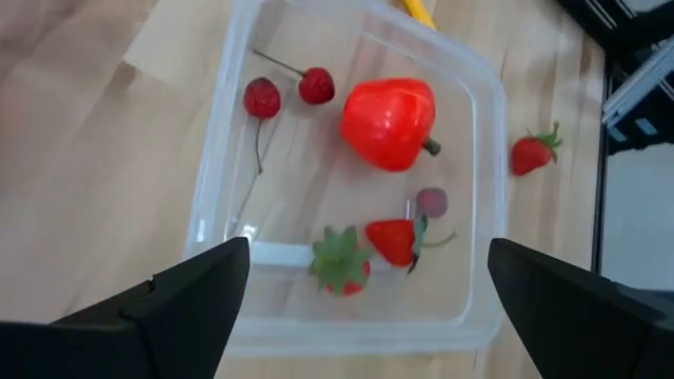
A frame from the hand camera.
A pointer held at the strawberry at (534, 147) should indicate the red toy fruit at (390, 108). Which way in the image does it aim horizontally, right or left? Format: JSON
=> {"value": "left"}
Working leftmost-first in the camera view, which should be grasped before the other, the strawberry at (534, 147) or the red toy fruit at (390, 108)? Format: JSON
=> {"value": "the red toy fruit"}
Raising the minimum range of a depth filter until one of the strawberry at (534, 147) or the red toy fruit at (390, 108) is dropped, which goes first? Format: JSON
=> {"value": "the red toy fruit"}
